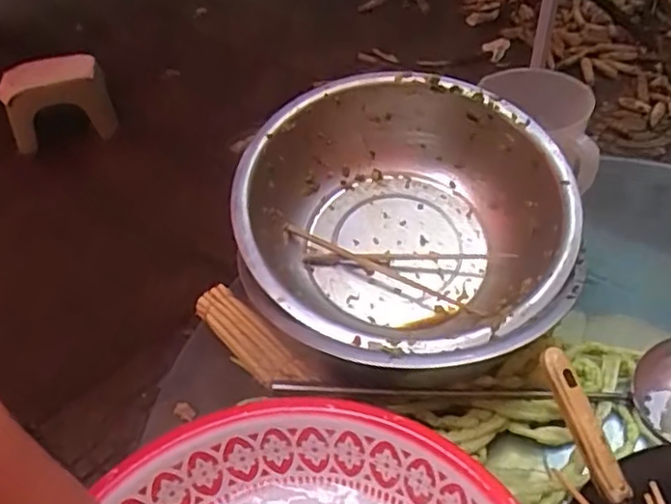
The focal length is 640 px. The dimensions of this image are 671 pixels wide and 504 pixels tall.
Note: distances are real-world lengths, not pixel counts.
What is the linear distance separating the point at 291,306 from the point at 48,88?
5.117ft

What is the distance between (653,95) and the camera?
6.036 ft

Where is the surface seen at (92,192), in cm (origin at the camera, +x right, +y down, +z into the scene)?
(-86.6, -21.1, 227.0)

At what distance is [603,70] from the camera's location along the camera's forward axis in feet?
6.455

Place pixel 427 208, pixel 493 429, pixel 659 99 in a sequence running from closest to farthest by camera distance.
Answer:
pixel 493 429 < pixel 427 208 < pixel 659 99

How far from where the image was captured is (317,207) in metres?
0.769

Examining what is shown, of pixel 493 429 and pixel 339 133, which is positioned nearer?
pixel 493 429

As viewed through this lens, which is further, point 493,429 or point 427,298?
point 427,298

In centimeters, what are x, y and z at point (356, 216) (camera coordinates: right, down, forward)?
(2.5, -4.2, 76.6)

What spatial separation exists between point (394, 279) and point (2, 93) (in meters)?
1.568

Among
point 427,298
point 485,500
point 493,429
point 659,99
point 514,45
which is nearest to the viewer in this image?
point 485,500

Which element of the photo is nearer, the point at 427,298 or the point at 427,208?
the point at 427,298

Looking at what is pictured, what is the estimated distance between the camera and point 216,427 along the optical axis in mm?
529

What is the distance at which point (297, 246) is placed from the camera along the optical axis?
0.736m

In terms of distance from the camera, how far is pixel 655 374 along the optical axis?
648mm

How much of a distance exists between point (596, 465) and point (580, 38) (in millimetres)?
1860

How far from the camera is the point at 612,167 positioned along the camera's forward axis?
907 millimetres

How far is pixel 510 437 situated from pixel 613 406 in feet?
0.361

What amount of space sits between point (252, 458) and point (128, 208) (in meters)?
1.833

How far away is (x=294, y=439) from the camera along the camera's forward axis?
0.543 m

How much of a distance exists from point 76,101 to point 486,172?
147.8 cm

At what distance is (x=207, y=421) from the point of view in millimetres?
531

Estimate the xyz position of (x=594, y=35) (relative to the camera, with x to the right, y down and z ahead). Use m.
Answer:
(0.829, -0.693, 2.045)
